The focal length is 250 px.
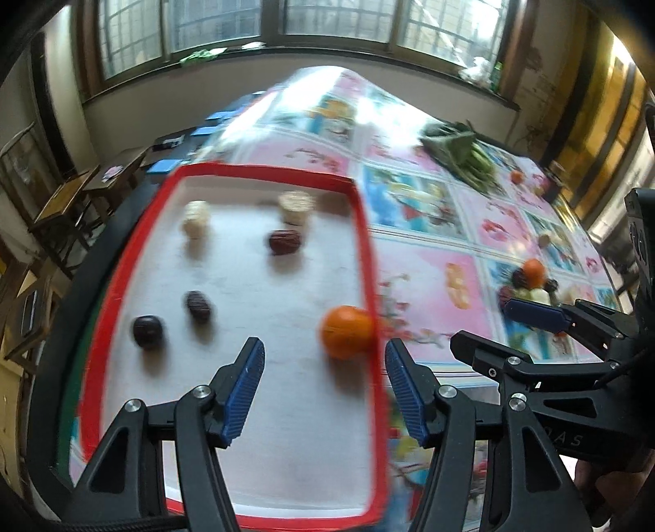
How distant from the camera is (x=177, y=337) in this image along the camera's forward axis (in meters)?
0.162

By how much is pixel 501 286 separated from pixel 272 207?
261 millimetres

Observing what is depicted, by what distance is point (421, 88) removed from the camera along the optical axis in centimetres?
91.7

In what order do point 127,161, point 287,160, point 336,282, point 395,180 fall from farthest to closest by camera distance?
point 127,161 → point 395,180 → point 287,160 → point 336,282

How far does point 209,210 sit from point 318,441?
22.9cm

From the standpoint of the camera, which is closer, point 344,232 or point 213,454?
point 213,454

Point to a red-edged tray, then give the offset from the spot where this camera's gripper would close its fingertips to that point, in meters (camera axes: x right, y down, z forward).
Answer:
(314, 273), offset (-0.009, -0.038, 0.081)

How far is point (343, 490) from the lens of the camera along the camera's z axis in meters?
0.120

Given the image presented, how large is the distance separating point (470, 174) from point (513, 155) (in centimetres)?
34.9

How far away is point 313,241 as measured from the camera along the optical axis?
23.1cm

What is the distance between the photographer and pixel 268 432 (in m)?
0.138

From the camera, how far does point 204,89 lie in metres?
0.934

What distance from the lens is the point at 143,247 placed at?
185 millimetres

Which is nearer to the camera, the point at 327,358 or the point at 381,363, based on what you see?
the point at 381,363

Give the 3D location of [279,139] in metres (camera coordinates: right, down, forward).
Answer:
(-0.060, -0.183, 0.298)

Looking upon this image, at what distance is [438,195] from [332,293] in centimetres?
22.1

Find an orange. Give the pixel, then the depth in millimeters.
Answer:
[347,332], 153 millimeters

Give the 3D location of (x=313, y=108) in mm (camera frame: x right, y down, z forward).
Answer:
(-18, -268, 338)

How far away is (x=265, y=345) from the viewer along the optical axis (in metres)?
0.172
